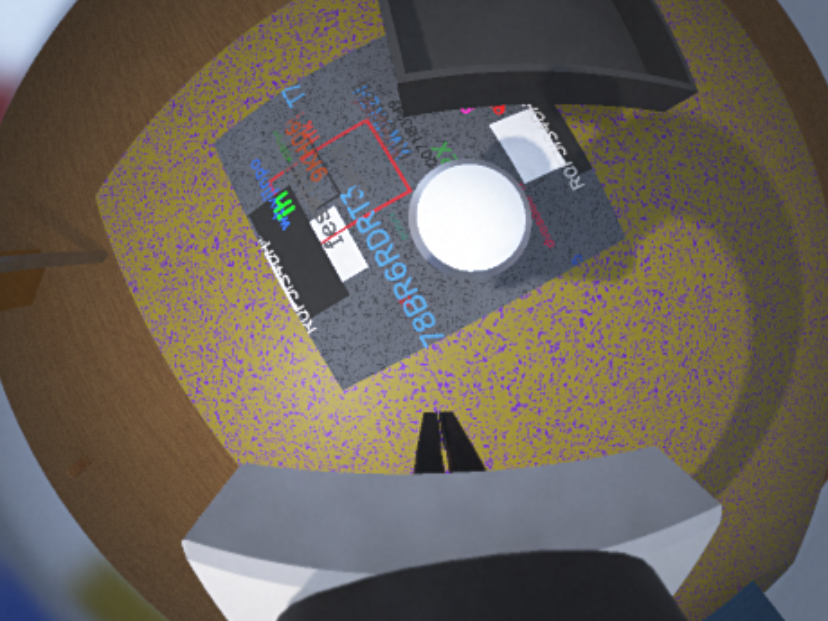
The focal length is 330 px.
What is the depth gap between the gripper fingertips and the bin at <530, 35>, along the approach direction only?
4.9 in
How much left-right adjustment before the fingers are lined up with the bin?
Right: 3.9 in
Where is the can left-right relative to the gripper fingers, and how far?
Right: 0.5 in
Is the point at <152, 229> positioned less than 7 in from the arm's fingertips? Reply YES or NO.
NO
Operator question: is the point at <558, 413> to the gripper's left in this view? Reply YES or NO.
NO
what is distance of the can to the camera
5.1 in
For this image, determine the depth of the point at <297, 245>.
10.5 in
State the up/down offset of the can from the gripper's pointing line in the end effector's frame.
Up: 3.4 in
